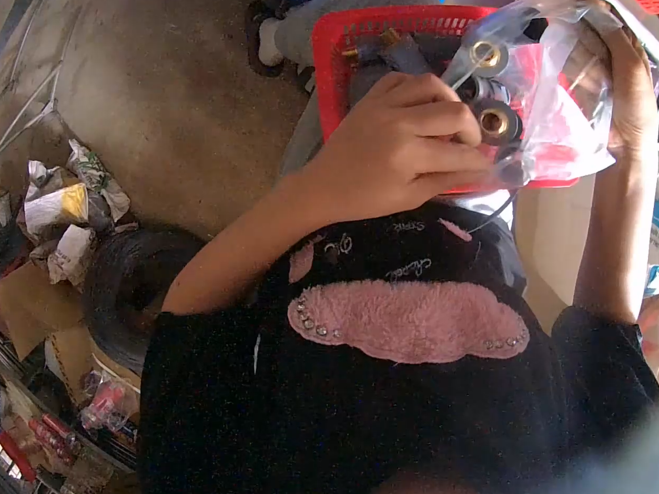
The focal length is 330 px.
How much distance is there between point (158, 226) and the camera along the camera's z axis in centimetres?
107.7

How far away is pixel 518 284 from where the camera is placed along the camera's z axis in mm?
358

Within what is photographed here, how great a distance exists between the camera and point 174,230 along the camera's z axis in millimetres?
1084

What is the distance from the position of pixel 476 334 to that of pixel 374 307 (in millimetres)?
72

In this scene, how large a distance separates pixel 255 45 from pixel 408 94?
0.647 m

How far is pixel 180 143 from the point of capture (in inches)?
40.77

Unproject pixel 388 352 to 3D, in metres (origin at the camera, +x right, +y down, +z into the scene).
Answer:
(0.036, 0.066, 0.192)

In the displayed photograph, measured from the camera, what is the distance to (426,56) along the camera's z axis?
283 mm

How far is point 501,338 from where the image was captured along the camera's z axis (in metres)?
0.188

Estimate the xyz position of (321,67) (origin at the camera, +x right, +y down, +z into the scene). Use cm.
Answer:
(-1.2, -18.1, 29.1)

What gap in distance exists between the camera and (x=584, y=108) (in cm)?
15.0

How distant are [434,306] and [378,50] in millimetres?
262

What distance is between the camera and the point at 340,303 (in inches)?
8.57

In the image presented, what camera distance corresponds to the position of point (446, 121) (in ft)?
0.562

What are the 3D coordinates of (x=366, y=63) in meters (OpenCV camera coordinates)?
(0.034, -0.195, 0.301)
